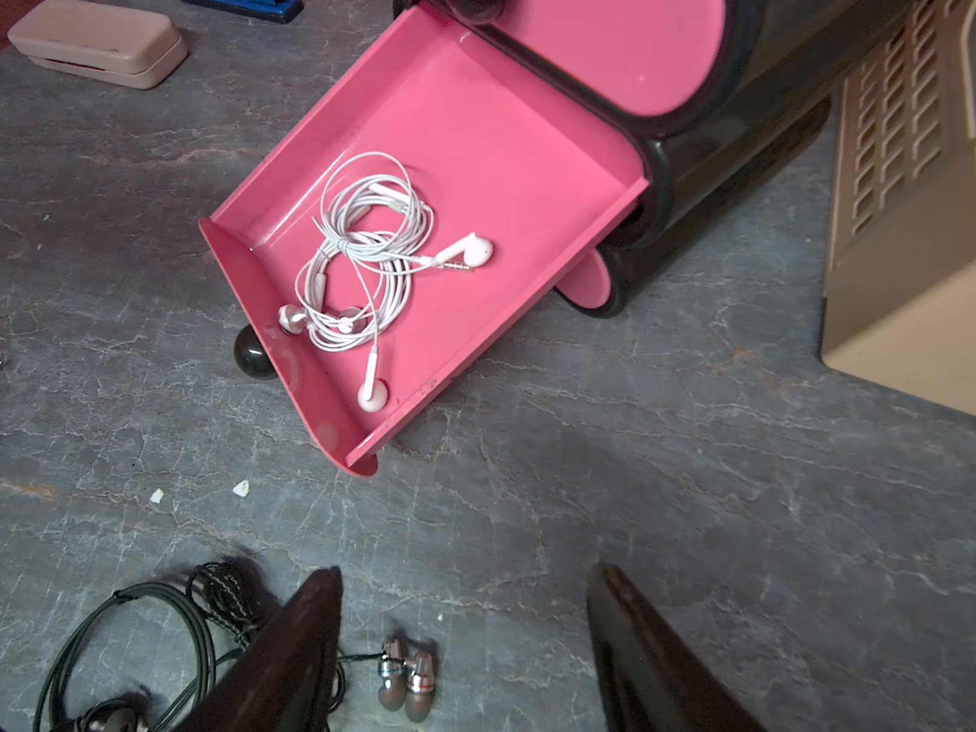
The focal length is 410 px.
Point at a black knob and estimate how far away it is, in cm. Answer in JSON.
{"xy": [253, 359], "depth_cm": 21.6}
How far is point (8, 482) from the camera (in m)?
0.24
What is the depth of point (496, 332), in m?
0.18
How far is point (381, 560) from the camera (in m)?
0.21
